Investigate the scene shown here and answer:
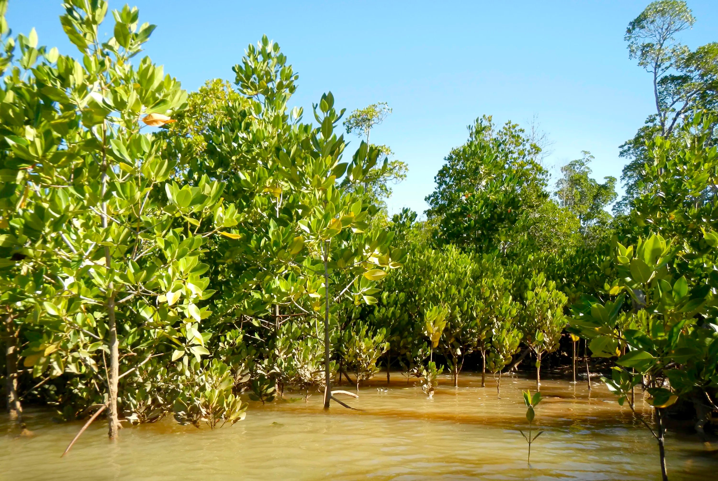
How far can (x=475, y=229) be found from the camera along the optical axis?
46.2 ft

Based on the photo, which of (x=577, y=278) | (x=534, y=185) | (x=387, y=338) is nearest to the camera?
(x=387, y=338)

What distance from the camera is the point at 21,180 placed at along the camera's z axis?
176 inches

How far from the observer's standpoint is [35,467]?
460cm

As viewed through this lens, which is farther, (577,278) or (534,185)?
(534,185)

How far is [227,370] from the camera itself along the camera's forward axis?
5918 mm

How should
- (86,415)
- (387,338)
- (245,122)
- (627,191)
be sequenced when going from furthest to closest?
(627,191) > (387,338) > (245,122) > (86,415)

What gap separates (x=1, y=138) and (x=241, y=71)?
12.9ft

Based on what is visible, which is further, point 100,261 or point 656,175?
point 656,175

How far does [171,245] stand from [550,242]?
667 inches

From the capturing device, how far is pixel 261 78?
25.6 ft

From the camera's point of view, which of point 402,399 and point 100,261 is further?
point 402,399

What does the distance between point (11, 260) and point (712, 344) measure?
5.13 m

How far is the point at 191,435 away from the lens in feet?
18.5

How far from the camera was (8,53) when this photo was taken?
470cm

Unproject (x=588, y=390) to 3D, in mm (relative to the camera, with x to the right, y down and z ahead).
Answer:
(4338, 2838, 9633)

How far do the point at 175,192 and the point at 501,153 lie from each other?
13.7 metres

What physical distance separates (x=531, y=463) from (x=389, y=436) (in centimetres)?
165

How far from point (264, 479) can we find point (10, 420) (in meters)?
3.99

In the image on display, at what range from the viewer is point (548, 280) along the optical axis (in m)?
11.0

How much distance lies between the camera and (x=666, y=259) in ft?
10.1

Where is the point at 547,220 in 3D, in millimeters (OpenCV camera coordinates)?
(6891, -724, 18578)

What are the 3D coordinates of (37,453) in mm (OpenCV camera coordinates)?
(-3183, 2107, 5039)
